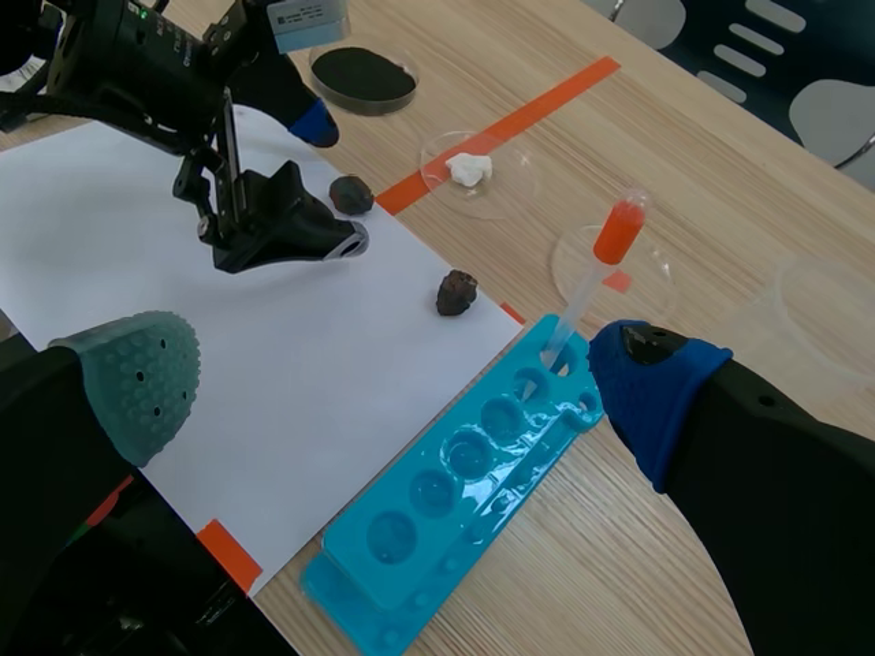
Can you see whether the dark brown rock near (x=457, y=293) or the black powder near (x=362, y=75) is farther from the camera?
Of the dark brown rock near (x=457, y=293) and the black powder near (x=362, y=75), the one farther from the camera is the black powder.
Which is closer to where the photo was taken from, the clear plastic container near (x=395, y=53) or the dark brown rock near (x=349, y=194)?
Between the clear plastic container near (x=395, y=53) and the dark brown rock near (x=349, y=194), the one more in the foreground is the dark brown rock.
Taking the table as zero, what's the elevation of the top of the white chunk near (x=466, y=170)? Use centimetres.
Measured up from the table, the highest point of the white chunk near (x=466, y=170) is at 1.6 cm.
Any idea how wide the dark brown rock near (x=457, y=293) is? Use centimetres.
The physical width of the dark brown rock near (x=457, y=293) comes out to 2.4 cm.
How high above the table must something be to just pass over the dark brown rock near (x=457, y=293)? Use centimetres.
Measured up from the table, the highest point of the dark brown rock near (x=457, y=293) is at 2.0 cm.
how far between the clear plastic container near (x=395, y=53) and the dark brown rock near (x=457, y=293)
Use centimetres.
The distance separating the clear plastic container near (x=395, y=53) and the dark brown rock near (x=457, y=293) is roughly 26.1 cm.
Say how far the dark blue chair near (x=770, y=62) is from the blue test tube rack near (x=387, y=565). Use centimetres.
Straight-line distance, the dark blue chair near (x=770, y=62) to the blue test tube rack near (x=387, y=565): 120.4 cm.
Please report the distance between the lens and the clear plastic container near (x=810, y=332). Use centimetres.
The distance from the camera to the clear plastic container near (x=810, y=332) is 39.4 cm.
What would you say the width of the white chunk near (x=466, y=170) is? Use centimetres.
The width across the white chunk near (x=466, y=170) works out to 3.0 cm.
